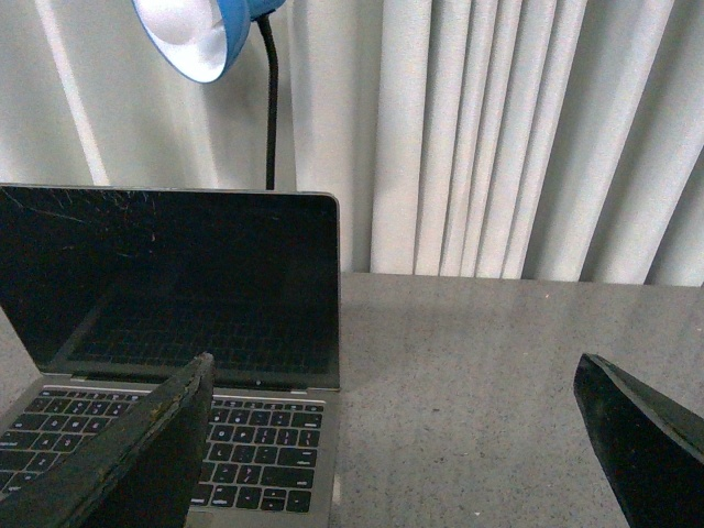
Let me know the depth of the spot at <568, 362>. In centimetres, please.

47.9 centimetres from the camera.

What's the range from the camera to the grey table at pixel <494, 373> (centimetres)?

It's about 46.2 centimetres away.

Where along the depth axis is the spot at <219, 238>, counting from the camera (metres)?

Roughly 0.326 metres.

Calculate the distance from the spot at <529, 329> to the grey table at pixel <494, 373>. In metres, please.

Around 0.099 metres.

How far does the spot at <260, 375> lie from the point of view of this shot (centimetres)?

Approximately 42.0 centimetres.

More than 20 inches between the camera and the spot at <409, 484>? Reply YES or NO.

NO

